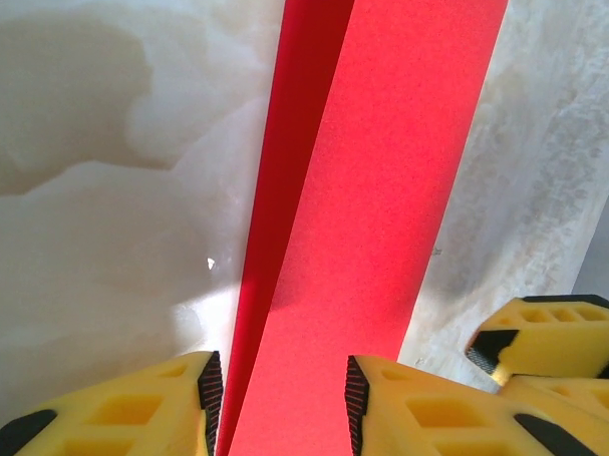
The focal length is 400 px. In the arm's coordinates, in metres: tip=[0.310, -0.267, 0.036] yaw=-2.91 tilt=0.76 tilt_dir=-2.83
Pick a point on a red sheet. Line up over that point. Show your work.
Red sheet: pixel (418, 44)
Where the gripper would land: (231, 332)
Gap right in the picture ≈ 0.069 m
Gap up in the picture ≈ 0.073 m
Picture right, in the arm's axes = (cos(yaw), sin(yaw)) = (cos(-2.91), sin(-2.91)) = (-0.973, -0.230)
Picture up, in the arm's axes = (-sin(yaw), cos(yaw)) = (0.230, -0.973)
Move = gap right × picture right + gap up × picture up = 0.069 × (-0.973, -0.230) + 0.073 × (0.230, -0.973) = (-0.050, -0.087) m
New position = tip + move = (0.310, -0.267) + (-0.050, -0.087) = (0.260, -0.354) m
Distance to move = √((-0.050)² + (-0.087)²) = 0.100 m
Lined up to begin with (within 0.02 m)? 0.100 ≥ 0.02, so no
